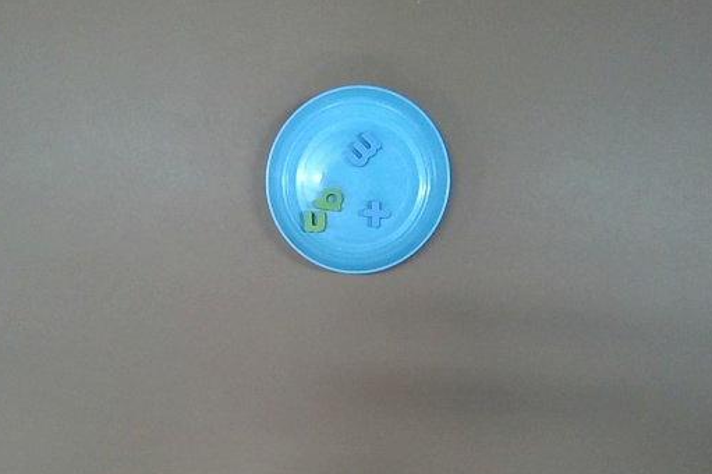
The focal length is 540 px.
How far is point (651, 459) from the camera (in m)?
0.651
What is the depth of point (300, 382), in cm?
65.0
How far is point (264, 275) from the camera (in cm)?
63.0
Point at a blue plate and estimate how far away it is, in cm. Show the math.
Location: (357, 169)
Edges: (358, 85), (358, 272)
Size in pixels = 272 − 85 = 187 px
Physical size ≈ 19.9 cm
Distance = focal length × physical size / size in pixels = 540 × 19.9 / 187 = 57.5 cm
